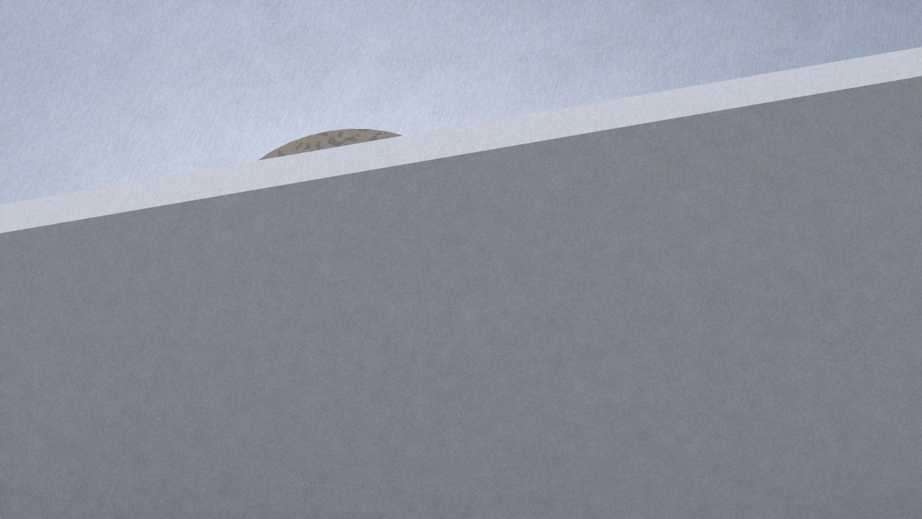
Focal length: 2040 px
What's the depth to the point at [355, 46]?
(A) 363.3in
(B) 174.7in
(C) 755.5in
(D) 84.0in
D
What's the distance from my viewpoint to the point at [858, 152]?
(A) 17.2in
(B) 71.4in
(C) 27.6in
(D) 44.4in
A
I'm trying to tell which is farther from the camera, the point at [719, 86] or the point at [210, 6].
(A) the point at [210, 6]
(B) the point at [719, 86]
A
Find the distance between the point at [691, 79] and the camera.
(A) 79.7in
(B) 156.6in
A
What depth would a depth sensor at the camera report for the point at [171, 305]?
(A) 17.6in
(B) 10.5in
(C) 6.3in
A
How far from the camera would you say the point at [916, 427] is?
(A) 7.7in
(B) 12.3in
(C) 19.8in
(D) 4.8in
C
